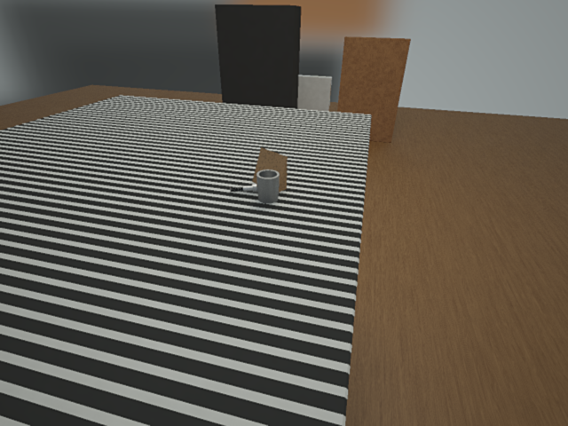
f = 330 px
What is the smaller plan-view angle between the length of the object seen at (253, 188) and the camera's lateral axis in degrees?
8 deg
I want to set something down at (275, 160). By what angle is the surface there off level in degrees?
68 deg
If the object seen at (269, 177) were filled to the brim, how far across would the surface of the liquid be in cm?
2.8 cm
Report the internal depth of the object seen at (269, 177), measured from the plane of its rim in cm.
3.5 cm
